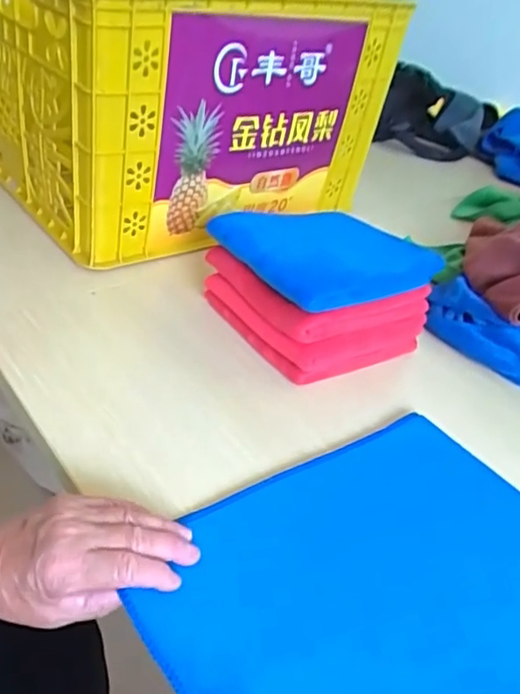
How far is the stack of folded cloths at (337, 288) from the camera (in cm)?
62.1
